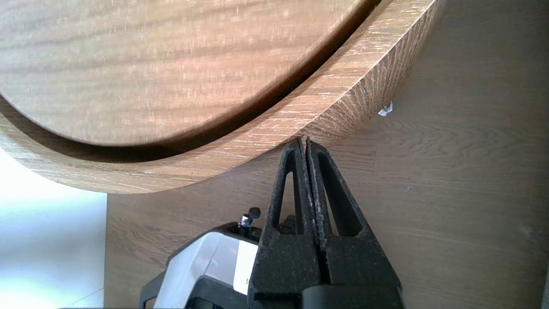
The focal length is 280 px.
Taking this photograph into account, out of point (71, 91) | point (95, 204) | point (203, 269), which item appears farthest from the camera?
point (95, 204)

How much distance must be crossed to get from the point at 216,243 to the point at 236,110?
470mm

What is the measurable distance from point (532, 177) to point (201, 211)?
0.844m

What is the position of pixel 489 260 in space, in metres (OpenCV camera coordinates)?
(0.485, 0.235, 0.619)

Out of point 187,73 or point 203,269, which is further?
point 203,269

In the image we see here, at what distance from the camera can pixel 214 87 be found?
0.450ft

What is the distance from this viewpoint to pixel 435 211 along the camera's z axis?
660 millimetres

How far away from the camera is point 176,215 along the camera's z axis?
0.913 metres

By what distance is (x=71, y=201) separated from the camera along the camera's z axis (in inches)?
35.55

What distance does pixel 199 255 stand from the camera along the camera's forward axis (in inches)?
22.39

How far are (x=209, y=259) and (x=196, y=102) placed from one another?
19.27 inches

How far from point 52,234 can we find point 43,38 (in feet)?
3.136

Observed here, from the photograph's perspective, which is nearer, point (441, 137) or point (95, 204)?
point (441, 137)

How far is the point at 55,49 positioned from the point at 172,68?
0.089m

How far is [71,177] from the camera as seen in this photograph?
6.23 inches

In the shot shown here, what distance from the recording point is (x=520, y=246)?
0.593 metres

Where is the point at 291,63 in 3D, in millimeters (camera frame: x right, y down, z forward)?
(6, -39, 115)

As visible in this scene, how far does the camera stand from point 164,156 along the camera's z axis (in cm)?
14.4

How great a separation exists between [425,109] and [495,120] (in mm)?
141

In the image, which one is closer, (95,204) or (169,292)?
(169,292)

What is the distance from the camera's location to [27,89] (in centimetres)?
17.7

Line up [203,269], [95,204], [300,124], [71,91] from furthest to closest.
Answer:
[95,204] > [203,269] > [71,91] > [300,124]

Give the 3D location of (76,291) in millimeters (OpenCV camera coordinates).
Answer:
(-710, 480, 970)
